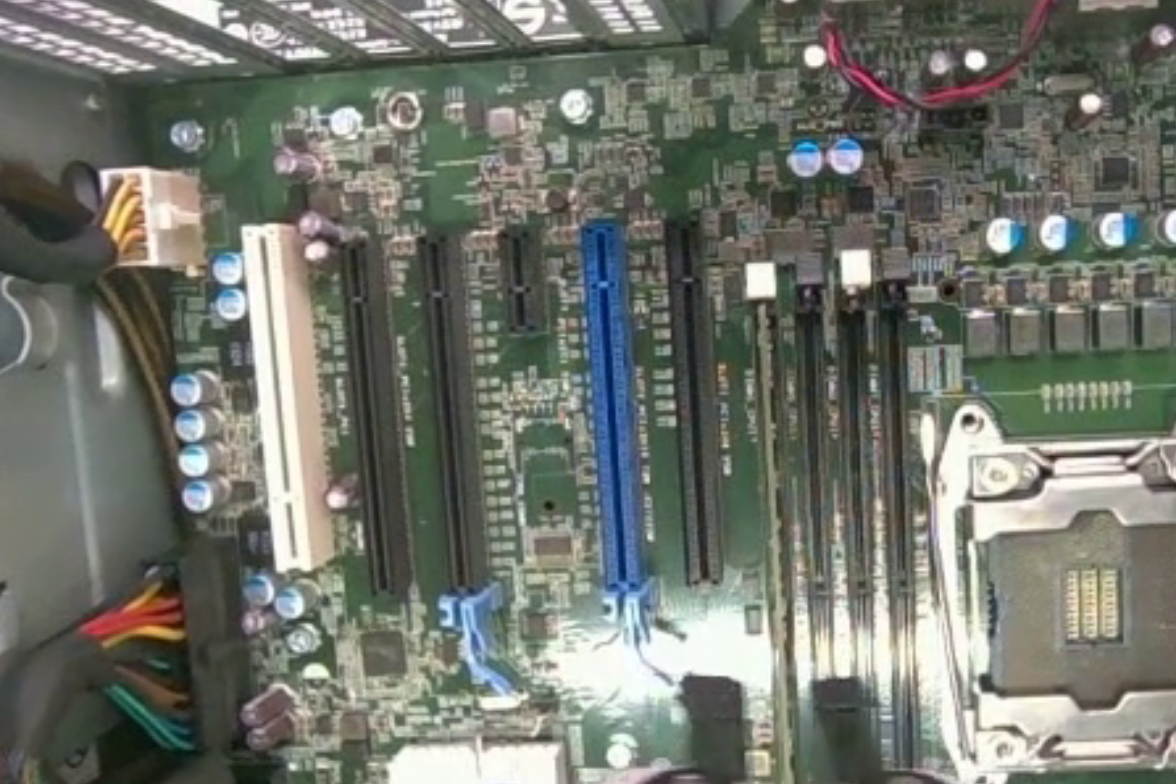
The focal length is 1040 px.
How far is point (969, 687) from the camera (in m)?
0.262
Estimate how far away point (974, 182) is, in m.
0.251
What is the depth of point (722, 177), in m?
0.255
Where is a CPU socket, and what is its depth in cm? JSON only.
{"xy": [1093, 585], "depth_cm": 25.7}
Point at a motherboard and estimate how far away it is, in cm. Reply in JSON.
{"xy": [619, 374], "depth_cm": 25.3}
